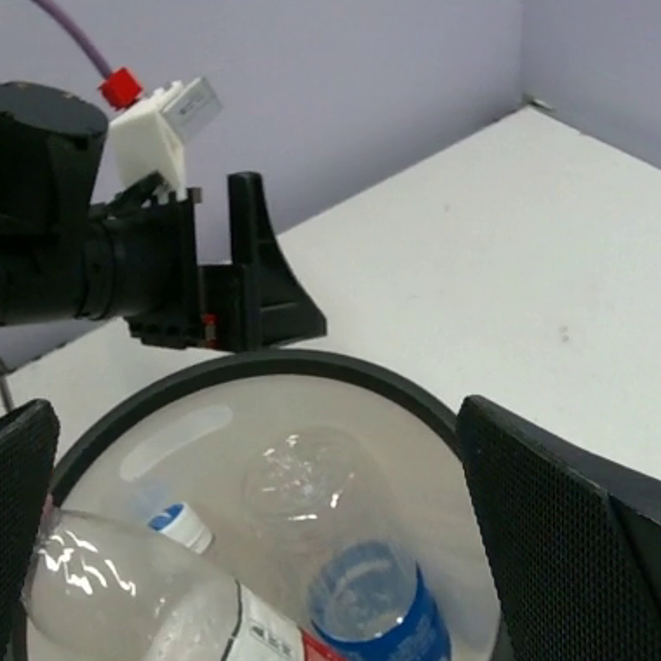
[request] In image pixel coordinates, with x growing rightward, does the red-white bottle near [216, 649] have a larger x value than the blue-labelled bottle near [383, 620]?
[reply] no
[request] On a round trip from its current spot to the blue-labelled bottle near [383, 620] and back, does the gripper's return leg head left in the camera view?
[reply] yes
[request] Is less or more of the red-white bottle near [216, 649] found on the photo's right half than on its left half?
[reply] less
